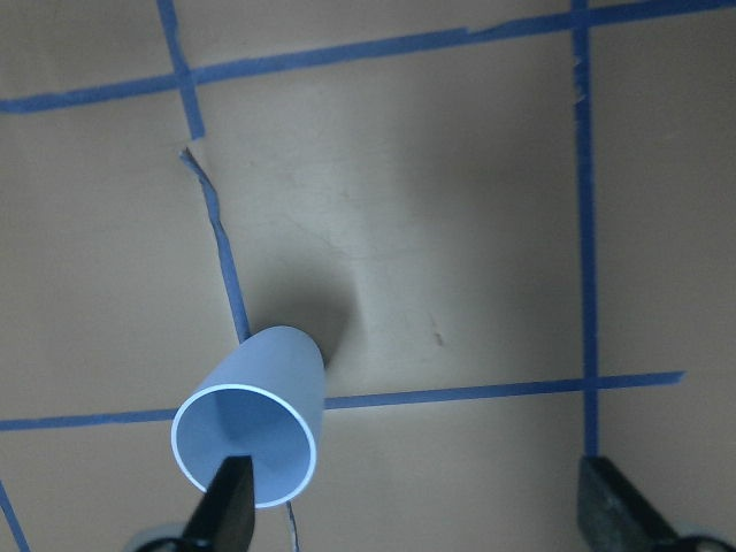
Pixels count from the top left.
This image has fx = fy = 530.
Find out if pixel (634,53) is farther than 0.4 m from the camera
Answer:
No.
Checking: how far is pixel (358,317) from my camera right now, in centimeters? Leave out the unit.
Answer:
37.5
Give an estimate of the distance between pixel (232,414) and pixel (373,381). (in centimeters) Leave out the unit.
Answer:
10.2
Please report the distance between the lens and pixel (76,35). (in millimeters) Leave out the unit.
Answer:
327
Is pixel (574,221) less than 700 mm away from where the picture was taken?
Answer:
Yes.
